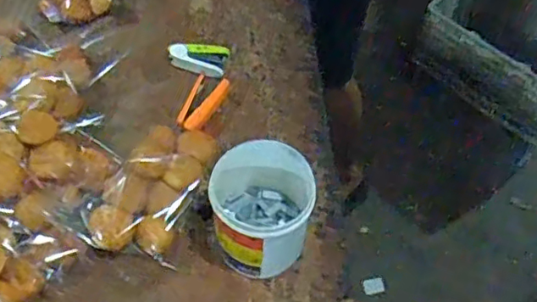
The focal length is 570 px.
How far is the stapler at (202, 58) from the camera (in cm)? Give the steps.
Edge pixels: (167, 47), (228, 57)
Actual size ~ 9.2 cm
Size in the image = sqrt((228 - 167)**2 + (57 - 47)**2) = 62 px
Depth = focal length * actual size / size in the image = 570 * 9.2 / 62 = 84.6 cm
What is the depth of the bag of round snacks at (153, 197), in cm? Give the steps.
Edge pixels: (163, 125), (114, 250)
Actual size ~ 16.7 cm
Size in the image = sqrt((163 - 114)**2 + (250 - 125)**2) = 134 px
Depth = focal length * actual size / size in the image = 570 * 16.7 / 134 = 71.0 cm
